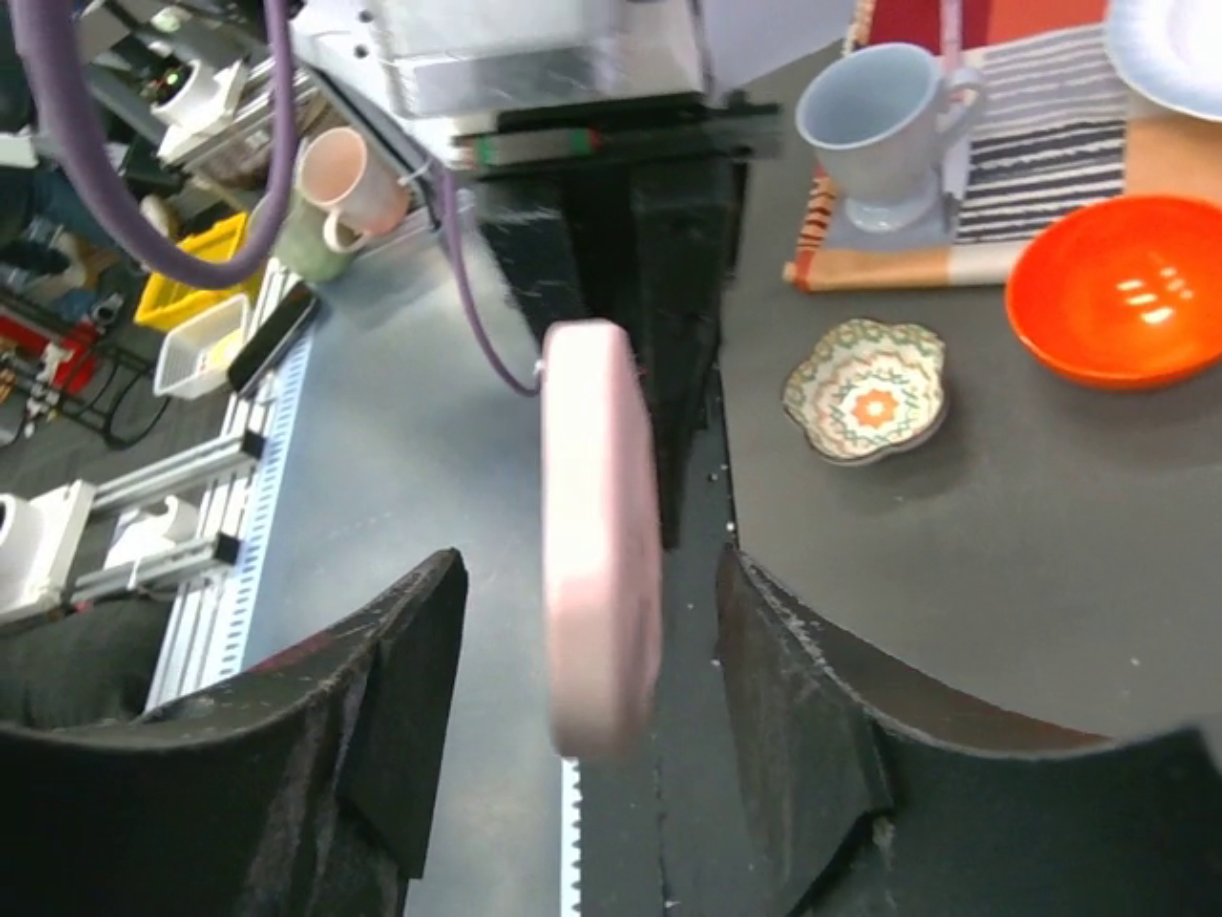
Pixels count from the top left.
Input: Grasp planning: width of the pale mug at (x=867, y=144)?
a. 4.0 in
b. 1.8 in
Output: a.
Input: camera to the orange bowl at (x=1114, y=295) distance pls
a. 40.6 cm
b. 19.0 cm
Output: a.
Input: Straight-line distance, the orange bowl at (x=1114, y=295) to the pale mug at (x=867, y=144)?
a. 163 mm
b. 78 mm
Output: a.
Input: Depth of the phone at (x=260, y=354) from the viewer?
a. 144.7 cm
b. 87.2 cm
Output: b.
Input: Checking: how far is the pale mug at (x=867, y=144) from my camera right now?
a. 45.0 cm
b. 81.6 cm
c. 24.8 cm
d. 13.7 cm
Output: a.
